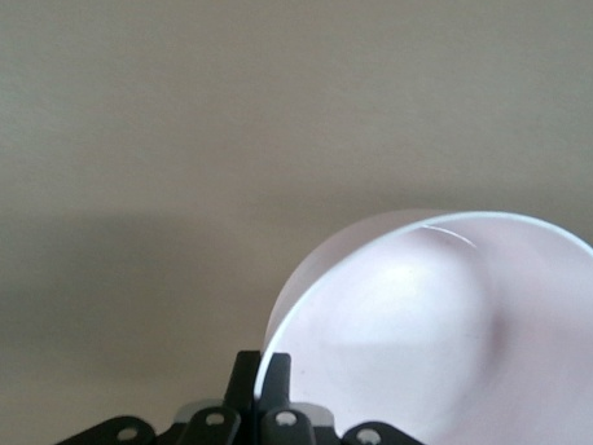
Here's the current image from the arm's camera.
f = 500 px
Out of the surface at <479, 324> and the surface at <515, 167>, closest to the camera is the surface at <479, 324>.
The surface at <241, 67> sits 36.0cm from the camera.
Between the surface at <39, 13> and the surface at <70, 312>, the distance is 20.7cm.
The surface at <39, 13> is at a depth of 32.9cm.
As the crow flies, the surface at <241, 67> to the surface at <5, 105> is 16.2cm.
